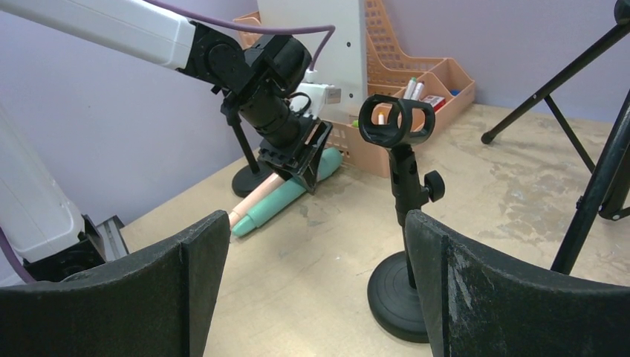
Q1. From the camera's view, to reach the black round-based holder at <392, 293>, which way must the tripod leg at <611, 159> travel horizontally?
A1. Left

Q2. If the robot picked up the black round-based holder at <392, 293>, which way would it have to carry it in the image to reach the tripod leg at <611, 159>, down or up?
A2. Up

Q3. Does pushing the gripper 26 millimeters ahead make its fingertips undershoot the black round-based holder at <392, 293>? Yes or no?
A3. Yes

